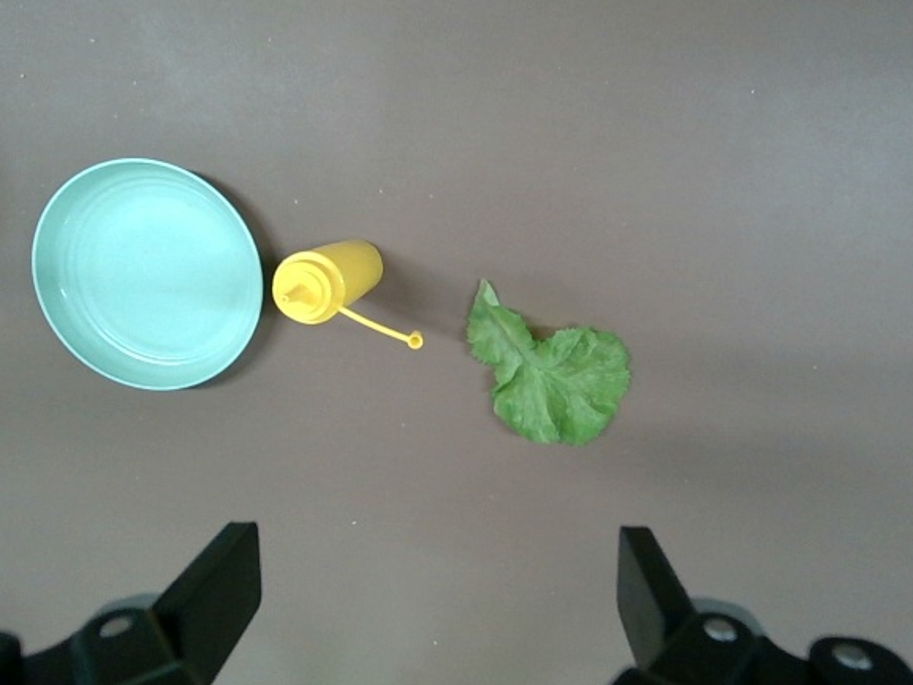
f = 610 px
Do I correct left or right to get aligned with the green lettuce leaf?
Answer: right
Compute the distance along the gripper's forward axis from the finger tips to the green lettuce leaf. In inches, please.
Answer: 14.7 in
